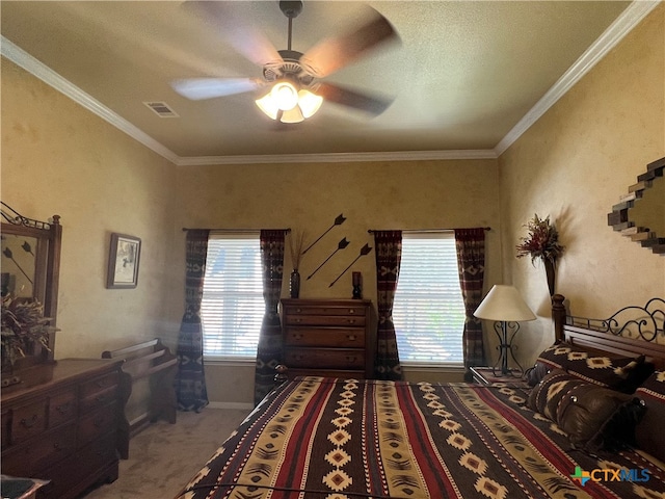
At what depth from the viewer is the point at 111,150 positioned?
11.2 feet

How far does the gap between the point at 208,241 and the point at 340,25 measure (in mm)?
3020

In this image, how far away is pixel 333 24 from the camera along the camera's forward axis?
2.11m

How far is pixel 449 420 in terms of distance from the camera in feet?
6.34

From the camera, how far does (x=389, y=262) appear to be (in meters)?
4.14

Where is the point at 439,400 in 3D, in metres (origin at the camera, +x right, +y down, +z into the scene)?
(0.67, 0.95, 2.30)

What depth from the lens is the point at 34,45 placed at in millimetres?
2359

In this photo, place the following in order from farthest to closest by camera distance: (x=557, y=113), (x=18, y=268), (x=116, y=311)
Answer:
(x=116, y=311), (x=557, y=113), (x=18, y=268)

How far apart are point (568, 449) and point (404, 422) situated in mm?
725

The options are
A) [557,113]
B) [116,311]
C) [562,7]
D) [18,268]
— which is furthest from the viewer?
[116,311]

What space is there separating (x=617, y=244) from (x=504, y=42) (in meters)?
1.42

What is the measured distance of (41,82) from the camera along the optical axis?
263cm

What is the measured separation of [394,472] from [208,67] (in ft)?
8.72

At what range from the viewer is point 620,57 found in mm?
2150

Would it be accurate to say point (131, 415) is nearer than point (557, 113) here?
No

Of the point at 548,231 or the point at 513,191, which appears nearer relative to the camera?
the point at 548,231

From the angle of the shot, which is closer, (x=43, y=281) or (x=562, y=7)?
(x=562, y=7)

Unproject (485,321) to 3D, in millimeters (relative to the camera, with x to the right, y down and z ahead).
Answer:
(1714, 808, 4094)

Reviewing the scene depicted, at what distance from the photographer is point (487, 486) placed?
1294mm

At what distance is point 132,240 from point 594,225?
155 inches

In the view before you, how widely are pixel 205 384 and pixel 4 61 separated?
3.44m

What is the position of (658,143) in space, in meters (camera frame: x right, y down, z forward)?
(1.67, -0.54, 1.88)

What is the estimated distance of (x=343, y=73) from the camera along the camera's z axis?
259 cm
